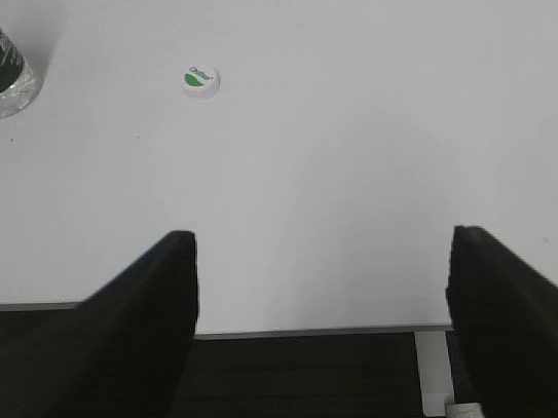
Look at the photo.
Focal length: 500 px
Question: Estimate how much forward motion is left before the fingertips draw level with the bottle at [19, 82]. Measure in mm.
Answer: 304

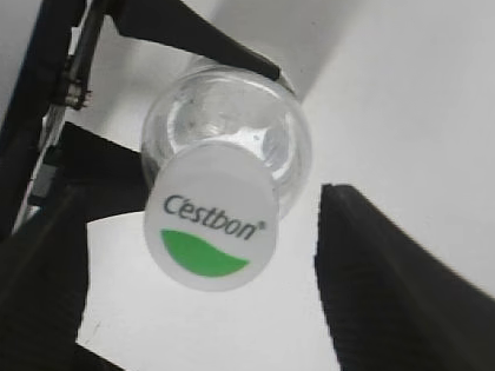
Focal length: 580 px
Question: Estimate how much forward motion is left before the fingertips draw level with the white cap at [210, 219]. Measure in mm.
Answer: 17

